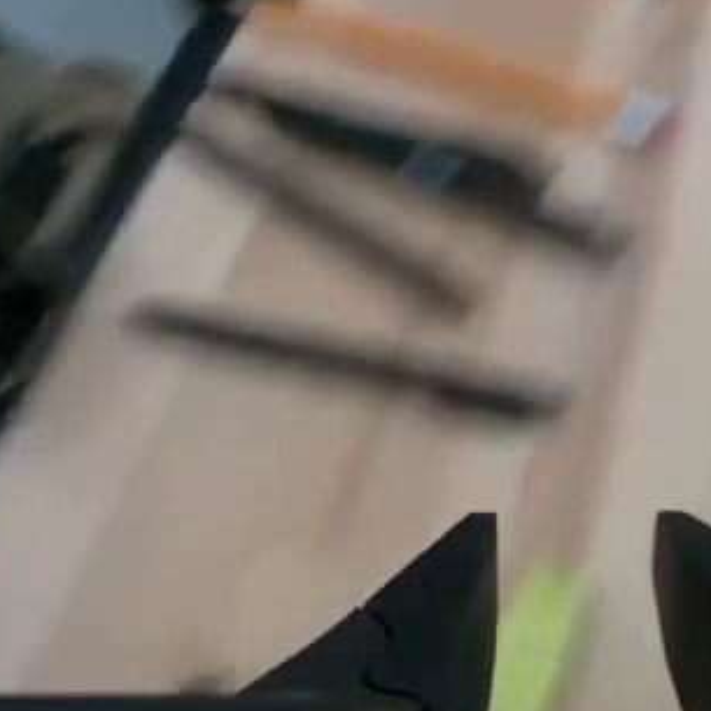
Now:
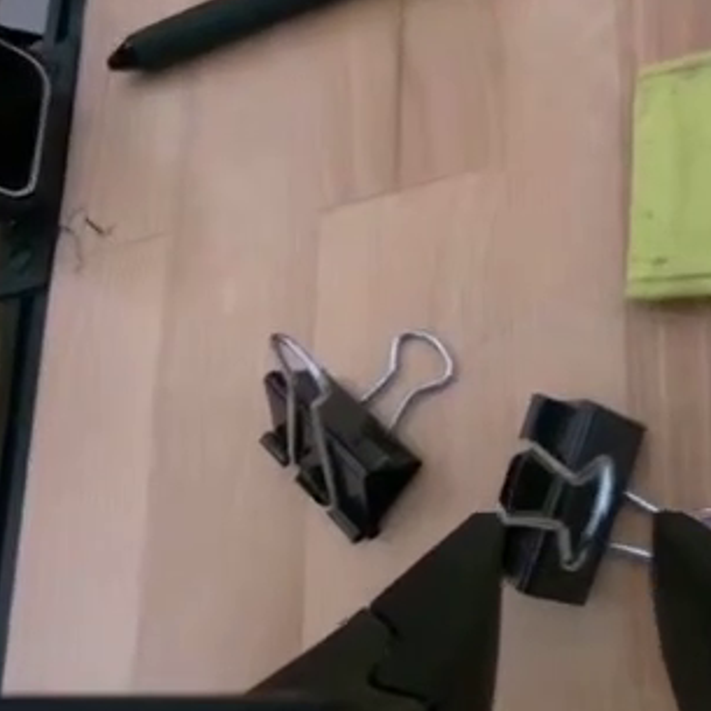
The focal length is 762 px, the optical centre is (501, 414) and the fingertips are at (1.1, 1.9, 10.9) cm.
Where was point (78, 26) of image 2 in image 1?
[94, 254]
